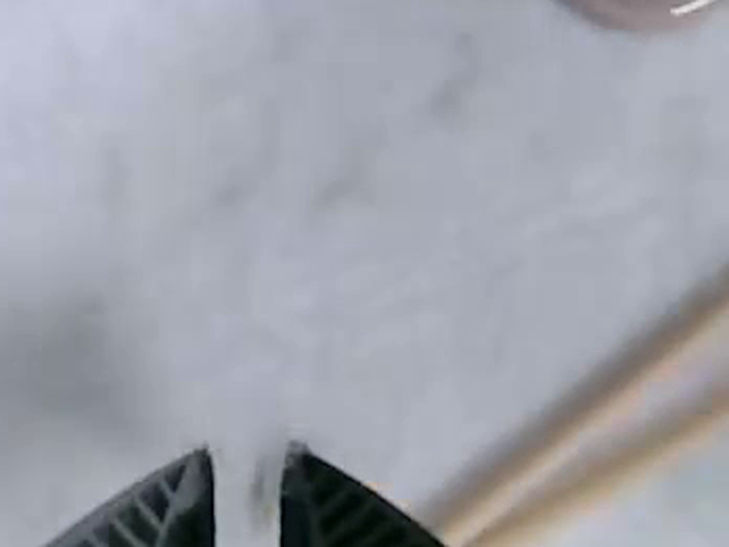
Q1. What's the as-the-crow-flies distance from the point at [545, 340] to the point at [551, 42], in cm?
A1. roughly 5cm

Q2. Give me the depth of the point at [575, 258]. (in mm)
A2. roughly 164mm

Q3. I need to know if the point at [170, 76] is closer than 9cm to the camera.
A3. no

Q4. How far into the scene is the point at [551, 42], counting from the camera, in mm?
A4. roughly 160mm

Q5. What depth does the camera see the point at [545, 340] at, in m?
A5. roughly 0.16m

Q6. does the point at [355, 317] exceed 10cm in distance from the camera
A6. yes

